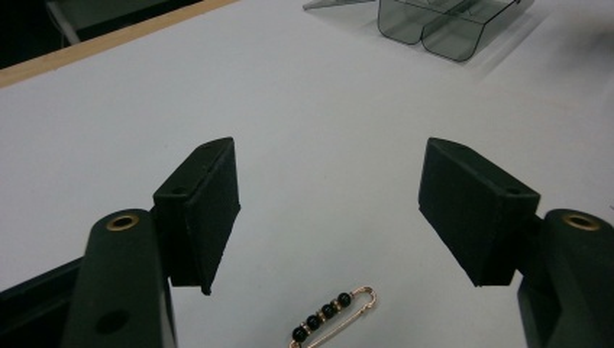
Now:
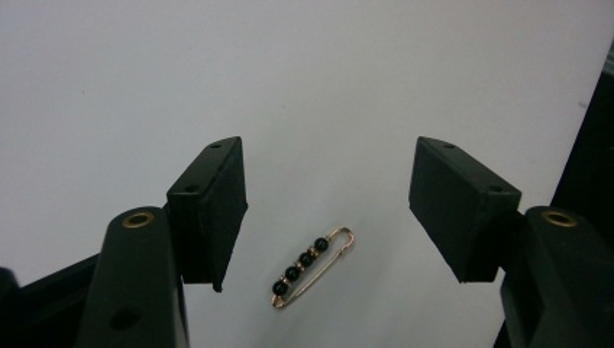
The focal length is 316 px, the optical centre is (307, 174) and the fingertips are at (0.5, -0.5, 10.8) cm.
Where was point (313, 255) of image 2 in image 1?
[336, 308]
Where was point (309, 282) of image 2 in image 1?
[329, 333]
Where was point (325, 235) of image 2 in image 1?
[348, 291]
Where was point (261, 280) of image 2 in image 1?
[282, 326]
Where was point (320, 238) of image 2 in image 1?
[343, 293]
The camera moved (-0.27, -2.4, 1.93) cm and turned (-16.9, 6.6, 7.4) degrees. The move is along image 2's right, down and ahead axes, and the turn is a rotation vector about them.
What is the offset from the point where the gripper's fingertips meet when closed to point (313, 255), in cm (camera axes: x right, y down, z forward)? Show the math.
In image 1: (336, 308)
Lens distortion: small
Corrected for the turn = (336, 308) rotated by (16.9, -6.6, -7.4) degrees = (309, 205)
Shift in y = 205 − 255 = -50 px
Pixels from centre = 205 − 174 = 31 px
Depth = (focal length × move down − pixels from centre × move ahead) / shift = (316 × (-2.4) − 31 × 1.93) / (-50) = (-758.4 − 59.83) / (-50) = -818.23 / (-50) = 16.4 cm
Right of the camera = (x − centre x) × depth / focal length = (313 − 307) × 16.4 / 316 = 0.3 cm
Down from the camera = (y − centre y) × depth / focal length = (255 − 174) × 16.4 / 316 = 4.2 cm
Offset = (right, down, depth) − fingertips = (0.3, 4.2, 16.4) − (0.5, -0.5, 10.8) = (-0.2, 4.7, 5.6) cm
Between the fingers? no
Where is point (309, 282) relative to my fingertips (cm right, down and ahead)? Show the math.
In image 1: (329, 333)
Lens distortion: small
Corrected for the turn = (329, 333) rotated by (16.9, -6.6, -7.4) degrees = (305, 227)
Shift in y = 227 − 282 = -55 px
Pixels from centre = 227 − 174 = 53 px
Depth = (focal length × move down − pixels from centre × move ahead) / shift = (316 × (-2.4) − 53 × 1.93) / (-55) = (-758.4 − 102.29) / (-55) = -860.69 / (-55) = 15.6 cm
Right of the camera = (x − centre x) × depth / focal length = (309 − 307) × 15.6 / 316 = 0.1 cm
Down from the camera = (y − centre y) × depth / focal length = (282 − 174) × 15.6 / 316 = 5.3 cm
Offset = (right, down, depth) − fingertips = (0.1, 5.3, 15.6) − (0.5, -0.5, 10.8) = (-0.4, 5.8, 4.8) cm
Between the fingers? no
